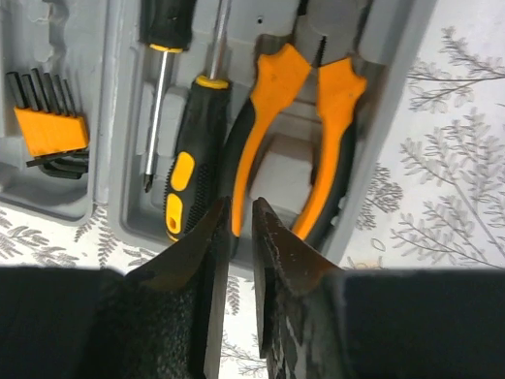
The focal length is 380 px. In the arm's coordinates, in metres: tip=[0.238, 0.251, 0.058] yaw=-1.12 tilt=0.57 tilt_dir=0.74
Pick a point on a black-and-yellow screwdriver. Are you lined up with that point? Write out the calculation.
Black-and-yellow screwdriver: pixel (191, 182)
Where the gripper would land: (252, 178)
Offset right in the image ≈ -0.029 m
Offset up in the image ≈ -0.003 m
Image right, in the arm's axes = (cos(yaw), sin(yaw)) = (cos(-1.12), sin(-1.12)) = (0.436, -0.900)
Image up, in the arm's axes = (-sin(yaw), cos(yaw)) = (0.900, 0.436)
Move = offset right × image right + offset up × image up = -0.029 × (0.436, -0.900) + (-0.003) × (0.900, 0.436) = (-0.015, 0.025) m
Goal = tip + move = (0.238, 0.251) + (-0.015, 0.025) = (0.223, 0.276) m
Distance to move = √((-0.015)² + 0.025²) = 0.029 m
Lined up (within 0.02 m)? 0.029 ≥ 0.02, so no
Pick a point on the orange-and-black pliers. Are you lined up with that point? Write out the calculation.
Orange-and-black pliers: pixel (334, 0)
Where the gripper would land: (252, 178)
Offset right in the image ≈ 0.032 m
Offset up in the image ≈ 0.077 m
Image right, in the arm's axes = (cos(yaw), sin(yaw)) = (cos(-1.12), sin(-1.12)) = (0.436, -0.900)
Image up, in the arm's axes = (-sin(yaw), cos(yaw)) = (0.900, 0.436)
Move = offset right × image right + offset up × image up = 0.032 × (0.436, -0.900) + 0.077 × (0.900, 0.436) = (0.083, 0.005) m
Goal = tip + move = (0.238, 0.251) + (0.083, 0.005) = (0.321, 0.256) m
Distance to move = √(0.083² + 0.005²) = 0.083 m
Lined up (within 0.02 m)? 0.083 ≥ 0.02, so no
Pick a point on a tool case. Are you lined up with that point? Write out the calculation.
Tool case: pixel (50, 3)
Where the gripper would land: (252, 178)
Offset right in the image ≈ -0.094 m
Offset up in the image ≈ 0.078 m
Image right, in the arm's axes = (cos(yaw), sin(yaw)) = (cos(-1.12), sin(-1.12)) = (0.436, -0.900)
Image up, in the arm's axes = (-sin(yaw), cos(yaw)) = (0.900, 0.436)
Move = offset right × image right + offset up × image up = -0.094 × (0.436, -0.900) + 0.078 × (0.900, 0.436) = (0.029, 0.119) m
Goal = tip + move = (0.238, 0.251) + (0.029, 0.119) = (0.267, 0.370) m
Distance to move = √(0.029² + 0.119²) = 0.122 m
Lined up (within 0.02 m)? 0.122 ≥ 0.02, so no
